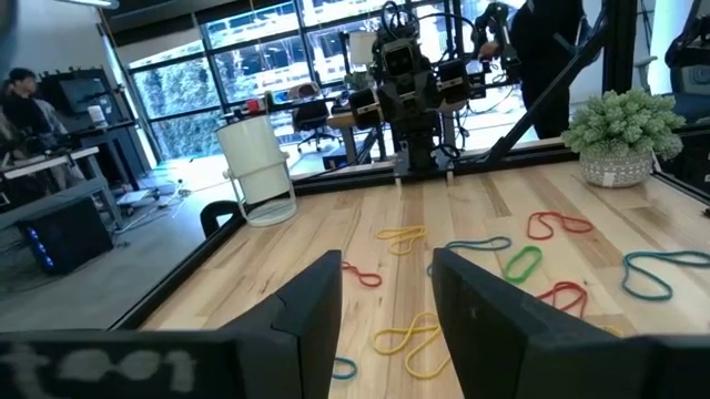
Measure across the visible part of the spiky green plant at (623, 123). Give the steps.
Real size ≈ 9.4 cm
Edge pixels: (622, 156), (624, 93)
Size in the image = √((624 - 622)² + (156 - 93)²) = 63 px
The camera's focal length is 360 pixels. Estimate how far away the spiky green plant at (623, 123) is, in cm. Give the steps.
Distance = focal length × real size / size in the image = 360 × 9.4 / 63 = 53.7 cm
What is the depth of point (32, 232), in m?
2.670
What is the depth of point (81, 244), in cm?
293.9
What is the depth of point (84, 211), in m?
2.982
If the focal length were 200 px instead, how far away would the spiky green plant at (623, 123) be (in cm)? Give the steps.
Distance = focal length × real size / size in the image = 200 × 9.4 / 63 = 29.8 cm
